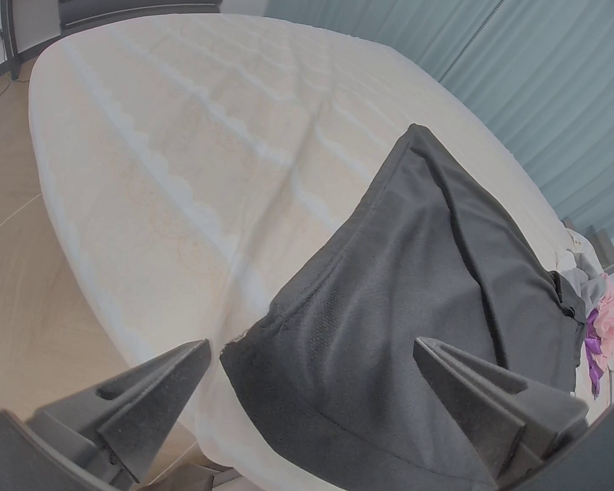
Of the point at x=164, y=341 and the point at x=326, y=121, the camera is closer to the point at x=164, y=341.
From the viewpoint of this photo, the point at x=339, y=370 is 10.7 centimeters away.
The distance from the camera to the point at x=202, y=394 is 9.1 centimeters.
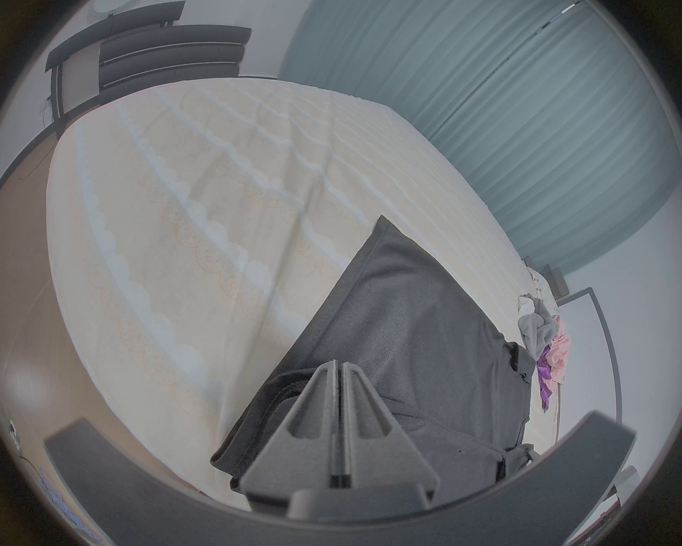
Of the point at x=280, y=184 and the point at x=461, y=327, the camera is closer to the point at x=280, y=184.
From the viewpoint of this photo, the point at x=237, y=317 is 11.7 centimeters away.
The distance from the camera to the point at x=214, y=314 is 11.0 centimeters.
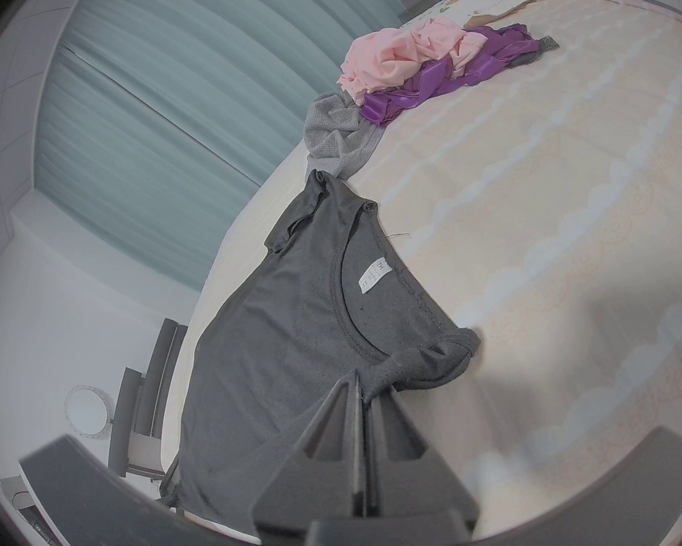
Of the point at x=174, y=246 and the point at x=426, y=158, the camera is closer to the point at x=426, y=158.
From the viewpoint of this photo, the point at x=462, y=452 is 7.6 centimeters away.
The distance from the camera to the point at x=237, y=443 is 20.1 centimeters.
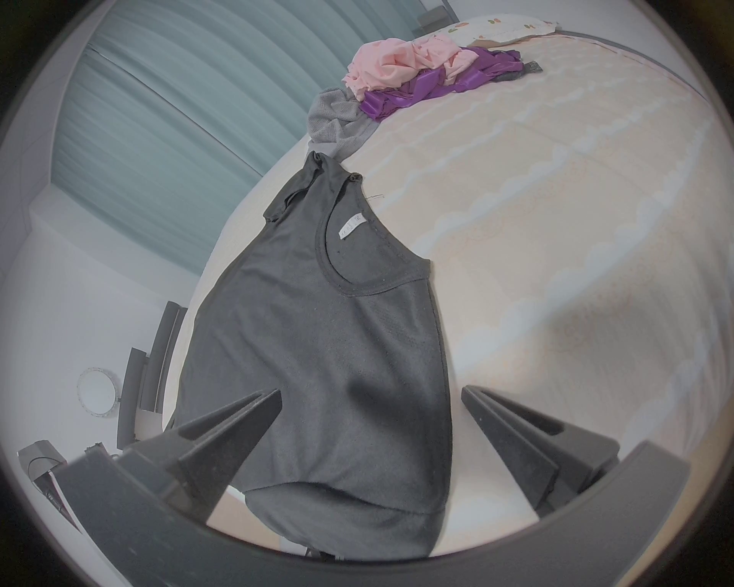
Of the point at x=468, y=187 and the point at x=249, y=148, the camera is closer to the point at x=468, y=187.
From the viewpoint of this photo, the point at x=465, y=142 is 15.5 centimeters away.
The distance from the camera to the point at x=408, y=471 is 7.6 centimeters.
